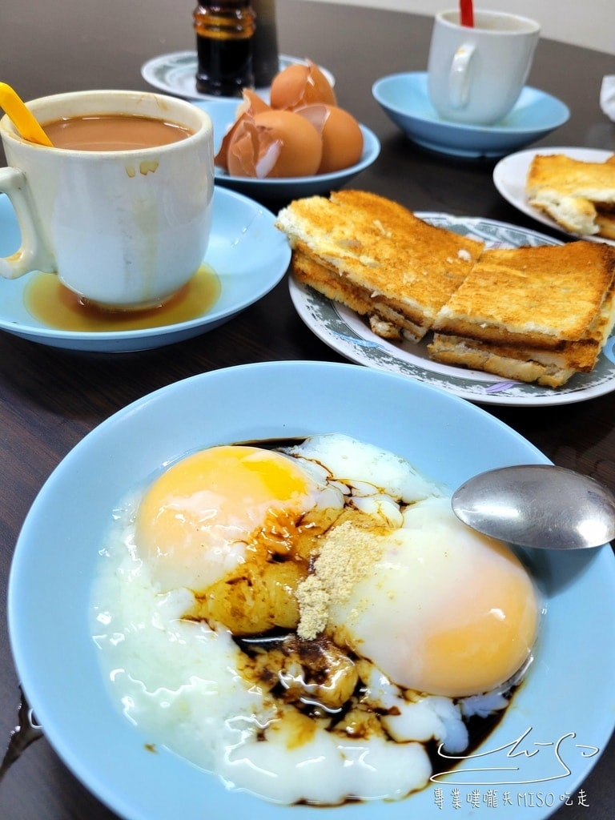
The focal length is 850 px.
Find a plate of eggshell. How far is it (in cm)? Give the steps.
Position in the image: (288, 138)
Endpoints: (215, 139), (377, 138)
Apparent size = √((377 − 215)² + (139 − 138)²) = 162 px
Actual size ≈ 10.4 cm
Depth = focal length × actual size / apparent size = 850 × 10.4 / 162 = 54.6 cm
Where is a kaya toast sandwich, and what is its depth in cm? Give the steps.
Position in the image: (376, 259)
Endpoints: (278, 216), (453, 292)
Apparent size = √((453 − 278)² + (292 − 216)²) = 191 px
Actual size ≈ 10.6 cm
Depth = focal length × actual size / apparent size = 850 × 10.6 / 191 = 47.2 cm
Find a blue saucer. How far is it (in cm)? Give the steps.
Position in the image: (464, 135)
Endpoints: (376, 101), (561, 124)
Apparent size = √((561 − 376)² + (124 − 101)²) = 186 px
Actual size ≈ 14.2 cm
Depth = focal length × actual size / apparent size = 850 × 14.2 / 186 = 64.9 cm
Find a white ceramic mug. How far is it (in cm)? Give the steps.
Position in the image: (479, 65)
Endpoints: (442, 116), (515, 14)
Apparent size = √((515 − 442)² + (116 − 14)²) = 125 px
Actual size ≈ 9.2 cm
Depth = focal length × actual size / apparent size = 850 × 9.2 / 125 = 62.6 cm
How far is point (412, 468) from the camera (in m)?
0.37
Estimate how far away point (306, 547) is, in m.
0.34
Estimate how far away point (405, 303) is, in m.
0.45
